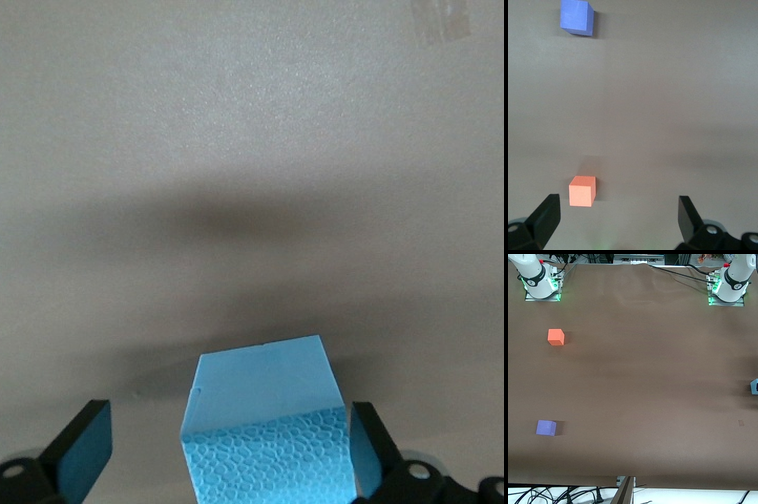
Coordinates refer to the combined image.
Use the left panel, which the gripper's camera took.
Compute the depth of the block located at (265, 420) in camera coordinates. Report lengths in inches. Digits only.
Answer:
5.6
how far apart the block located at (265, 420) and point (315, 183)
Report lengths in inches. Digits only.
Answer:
4.0
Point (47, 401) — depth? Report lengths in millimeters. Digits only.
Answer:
207
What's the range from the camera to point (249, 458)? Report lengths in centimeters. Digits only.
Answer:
14.2
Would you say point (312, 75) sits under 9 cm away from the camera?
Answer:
No
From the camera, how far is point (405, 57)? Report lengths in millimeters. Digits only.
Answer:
169
